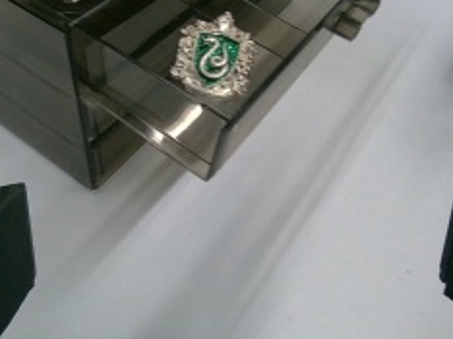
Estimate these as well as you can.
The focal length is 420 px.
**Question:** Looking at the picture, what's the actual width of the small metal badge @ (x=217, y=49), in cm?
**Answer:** 3.0 centimetres.

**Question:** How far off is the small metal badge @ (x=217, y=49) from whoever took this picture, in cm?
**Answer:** 17.8 centimetres.

